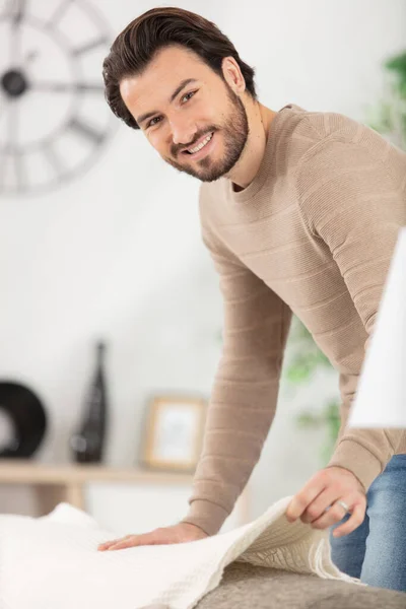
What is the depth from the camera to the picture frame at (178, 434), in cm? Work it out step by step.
Opposite edges: (173, 394), (173, 471)
True size across the view ≈ 23.6 cm
Size in the image = 471 - 394 = 77 px
Focal length ≈ 1600 px
Depth = focal length * true size / size in the image = 1600 * 23.6 / 77 = 490.4 cm
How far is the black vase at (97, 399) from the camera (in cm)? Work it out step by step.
Opposite edges: (100, 341), (86, 464)
True size across the view ≈ 37.3 cm
Size in the image = sqrt((100 - 86)^2 + (464 - 341)^2) = 124 px
Depth = focal length * true size / size in the image = 1600 * 37.3 / 124 = 481.3 cm
